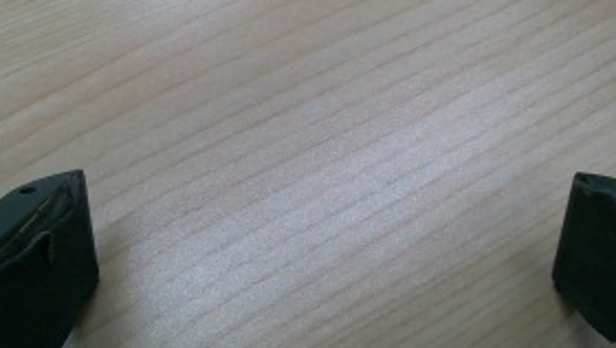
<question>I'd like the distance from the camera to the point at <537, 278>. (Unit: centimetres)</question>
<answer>9.9 centimetres</answer>
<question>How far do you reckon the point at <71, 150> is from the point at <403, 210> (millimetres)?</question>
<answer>75 millimetres</answer>
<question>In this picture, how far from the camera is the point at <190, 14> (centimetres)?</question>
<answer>12.4 centimetres</answer>
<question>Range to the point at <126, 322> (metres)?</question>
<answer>0.090 metres</answer>
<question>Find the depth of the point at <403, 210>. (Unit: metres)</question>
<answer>0.104 metres</answer>
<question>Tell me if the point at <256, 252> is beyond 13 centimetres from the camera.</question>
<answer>no</answer>
